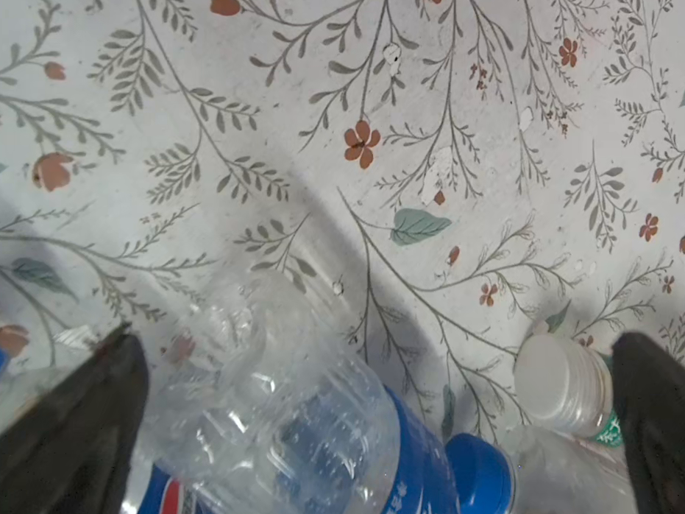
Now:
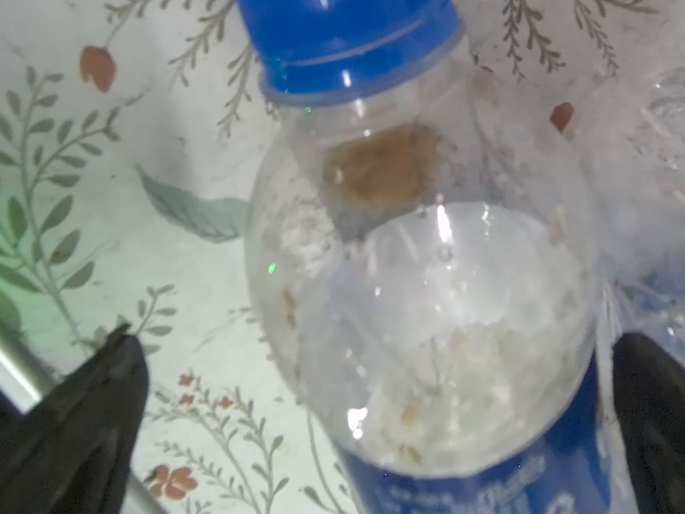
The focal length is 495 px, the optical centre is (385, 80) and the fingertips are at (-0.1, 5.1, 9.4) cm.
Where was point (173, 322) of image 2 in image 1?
out of view
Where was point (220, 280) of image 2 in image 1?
out of view
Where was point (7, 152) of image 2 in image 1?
out of view
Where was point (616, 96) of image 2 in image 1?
[212, 316]
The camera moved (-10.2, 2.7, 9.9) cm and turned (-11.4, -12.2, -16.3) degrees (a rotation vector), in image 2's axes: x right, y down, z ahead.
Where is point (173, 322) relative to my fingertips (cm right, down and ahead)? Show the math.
Match in image 1: out of view, so can't triangulate
Depth ≈ 12.7 cm
Right of the camera ≈ -5.4 cm
Down from the camera ≈ 5.8 cm
Offset = (right, down, depth) - fingertips = (-5.4, 5.8, 12.7) - (-0.1, 5.1, 9.4) = (-5.3, 0.7, 3.3) cm
If I closed now, would that point be between the fingertips? no
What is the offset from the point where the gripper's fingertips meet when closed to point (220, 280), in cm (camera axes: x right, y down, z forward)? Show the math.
Match in image 1: out of view, so can't triangulate
Depth ≈ 12.5 cm
Right of the camera ≈ -4.1 cm
Down from the camera ≈ 4.7 cm
Offset = (right, down, depth) - fingertips = (-4.1, 4.7, 12.5) - (-0.1, 5.1, 9.4) = (-4.0, -0.4, 3.1) cm
If I closed now, would that point be between the fingertips? no
